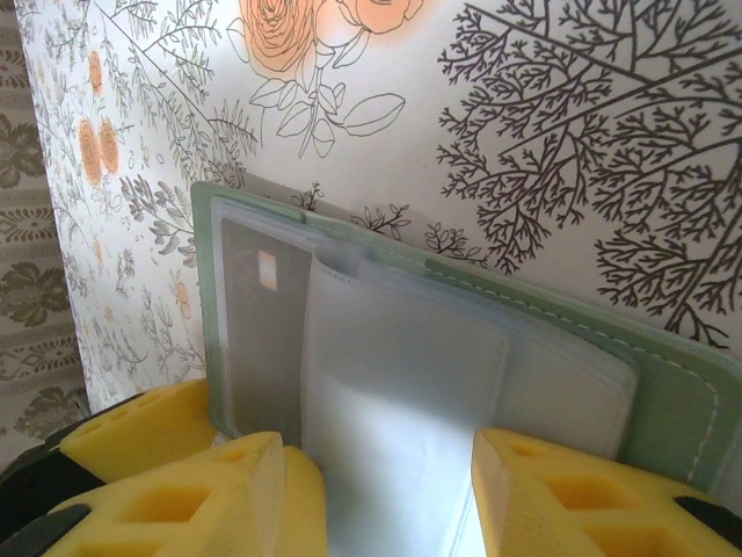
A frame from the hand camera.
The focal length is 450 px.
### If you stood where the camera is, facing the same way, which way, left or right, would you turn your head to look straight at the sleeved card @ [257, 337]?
left

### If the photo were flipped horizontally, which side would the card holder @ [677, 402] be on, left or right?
left

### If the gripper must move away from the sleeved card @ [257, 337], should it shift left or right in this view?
right

